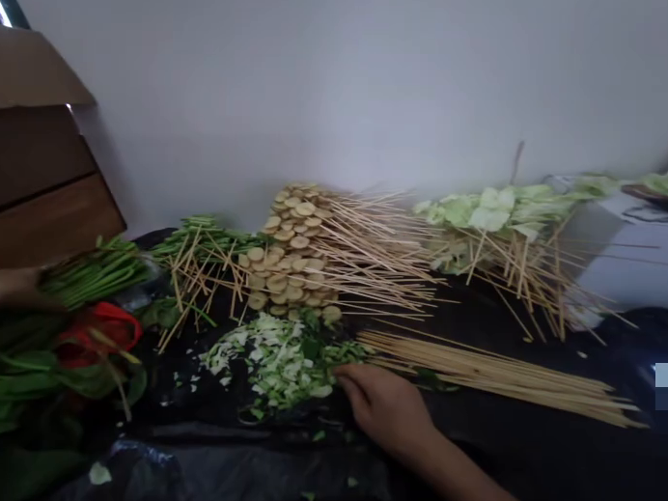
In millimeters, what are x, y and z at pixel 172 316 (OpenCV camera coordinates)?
(-245, 129, 456)

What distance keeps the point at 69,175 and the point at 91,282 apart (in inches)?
11.88

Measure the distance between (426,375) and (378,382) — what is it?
104 mm

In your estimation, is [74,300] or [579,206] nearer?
[74,300]

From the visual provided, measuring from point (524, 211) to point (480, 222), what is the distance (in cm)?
7.4

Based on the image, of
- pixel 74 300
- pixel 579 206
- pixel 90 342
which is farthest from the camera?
pixel 579 206

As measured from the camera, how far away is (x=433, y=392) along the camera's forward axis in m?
0.41

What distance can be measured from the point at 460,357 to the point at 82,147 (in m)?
0.81

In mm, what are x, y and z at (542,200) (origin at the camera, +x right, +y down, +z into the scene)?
(344, -113, 522)

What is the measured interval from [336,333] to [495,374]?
21.0 centimetres

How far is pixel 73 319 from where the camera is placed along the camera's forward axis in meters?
0.42

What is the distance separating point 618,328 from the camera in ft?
1.64

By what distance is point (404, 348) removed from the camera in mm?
461

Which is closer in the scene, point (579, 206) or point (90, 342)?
point (90, 342)

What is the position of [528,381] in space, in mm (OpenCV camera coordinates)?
(238, 209, 428)

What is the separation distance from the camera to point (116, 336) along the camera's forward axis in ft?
1.31

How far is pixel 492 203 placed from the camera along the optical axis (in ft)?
1.74

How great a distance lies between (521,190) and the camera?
0.58 m

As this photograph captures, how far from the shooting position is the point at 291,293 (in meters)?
0.49

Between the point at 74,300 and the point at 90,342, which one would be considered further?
the point at 74,300

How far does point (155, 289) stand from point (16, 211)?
294 mm

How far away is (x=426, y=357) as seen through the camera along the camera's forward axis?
1.481 ft

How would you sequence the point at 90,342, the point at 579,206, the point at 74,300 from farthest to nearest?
the point at 579,206 > the point at 74,300 > the point at 90,342
